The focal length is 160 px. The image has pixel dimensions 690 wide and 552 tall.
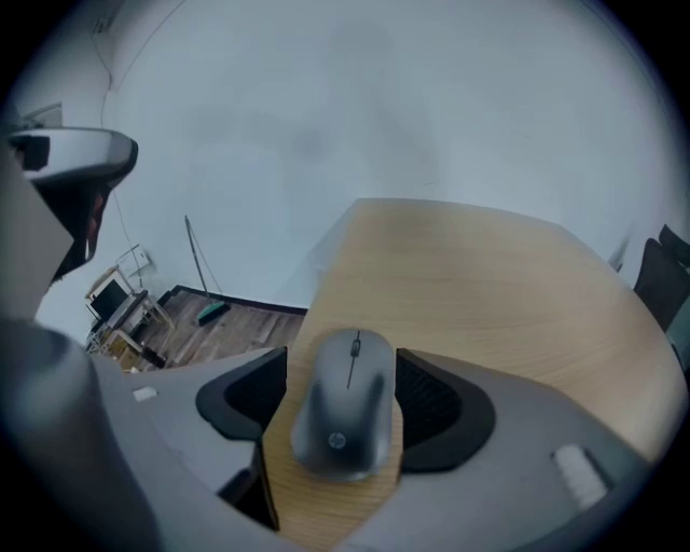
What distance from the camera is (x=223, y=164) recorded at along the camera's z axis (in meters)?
0.535

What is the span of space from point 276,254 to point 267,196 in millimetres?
279

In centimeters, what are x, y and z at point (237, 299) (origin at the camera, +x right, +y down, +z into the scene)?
(-75.7, 20.2, 105.5)

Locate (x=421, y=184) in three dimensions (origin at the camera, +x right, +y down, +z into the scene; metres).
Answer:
(0.264, -0.291, 0.482)

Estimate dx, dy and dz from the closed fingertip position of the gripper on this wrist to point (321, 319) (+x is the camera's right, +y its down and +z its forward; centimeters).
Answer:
(-1.7, 0.2, 7.5)

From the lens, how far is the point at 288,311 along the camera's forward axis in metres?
0.984

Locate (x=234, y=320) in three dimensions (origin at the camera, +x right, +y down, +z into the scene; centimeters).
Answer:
(-78.4, 36.0, 103.3)

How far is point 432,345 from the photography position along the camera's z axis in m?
0.137

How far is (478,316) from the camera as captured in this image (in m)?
0.149

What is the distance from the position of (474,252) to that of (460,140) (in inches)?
16.76

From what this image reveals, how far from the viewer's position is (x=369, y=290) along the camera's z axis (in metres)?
0.203

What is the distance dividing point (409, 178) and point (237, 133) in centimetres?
67.0

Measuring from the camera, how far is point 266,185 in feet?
1.887

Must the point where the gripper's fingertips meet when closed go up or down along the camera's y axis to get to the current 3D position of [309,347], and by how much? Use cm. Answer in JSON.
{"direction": "down", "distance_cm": 2.6}

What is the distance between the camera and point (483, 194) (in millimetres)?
438

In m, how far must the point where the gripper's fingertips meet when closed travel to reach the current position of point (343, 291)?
0.106

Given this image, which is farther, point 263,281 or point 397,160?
point 263,281

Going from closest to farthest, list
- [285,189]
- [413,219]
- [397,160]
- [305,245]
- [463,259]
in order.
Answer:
[463,259] < [413,219] < [397,160] < [285,189] < [305,245]

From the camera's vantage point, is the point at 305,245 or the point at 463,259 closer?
the point at 463,259

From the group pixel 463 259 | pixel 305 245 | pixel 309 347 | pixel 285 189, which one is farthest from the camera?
pixel 305 245

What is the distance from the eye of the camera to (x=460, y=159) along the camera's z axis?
0.400 meters

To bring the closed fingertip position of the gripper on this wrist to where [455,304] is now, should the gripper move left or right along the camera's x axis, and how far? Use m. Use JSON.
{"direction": "right", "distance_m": 0.139}

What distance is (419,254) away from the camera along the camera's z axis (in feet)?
0.818

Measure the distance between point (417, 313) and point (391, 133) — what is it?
53.9 cm

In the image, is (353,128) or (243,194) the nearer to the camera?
(353,128)

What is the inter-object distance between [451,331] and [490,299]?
8.2 centimetres

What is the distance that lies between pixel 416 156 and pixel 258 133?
1.860 ft
